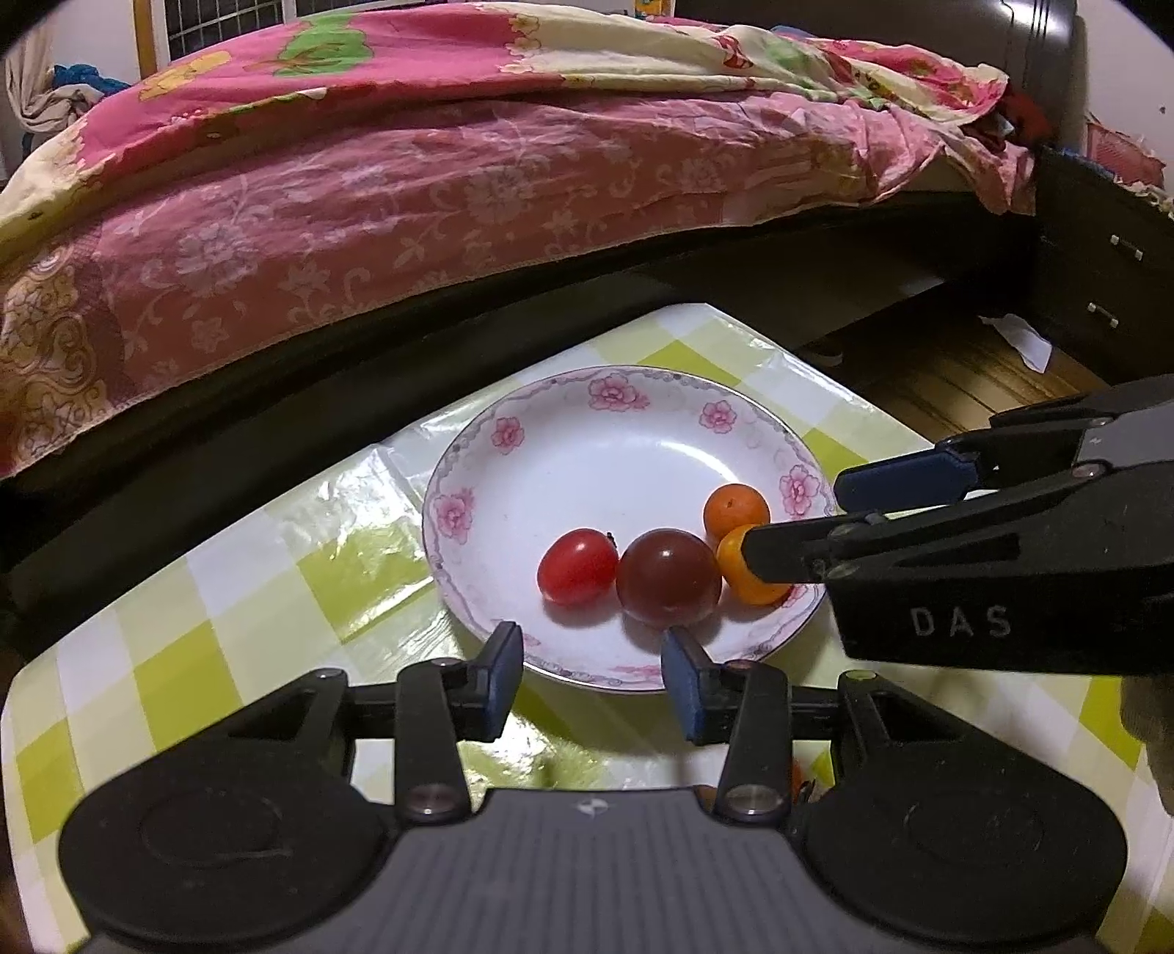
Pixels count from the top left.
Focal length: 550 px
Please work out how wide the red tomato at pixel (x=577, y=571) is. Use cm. Maybe 4 cm.
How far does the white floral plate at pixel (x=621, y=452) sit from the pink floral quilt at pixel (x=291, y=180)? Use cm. About 24 cm apart.
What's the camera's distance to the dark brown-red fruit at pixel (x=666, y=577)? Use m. I'd say 0.20 m.
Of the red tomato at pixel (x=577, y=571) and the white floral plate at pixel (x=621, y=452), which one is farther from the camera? The farther one is the white floral plate.
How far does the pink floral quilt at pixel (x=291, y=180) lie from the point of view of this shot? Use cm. That's 22 cm.
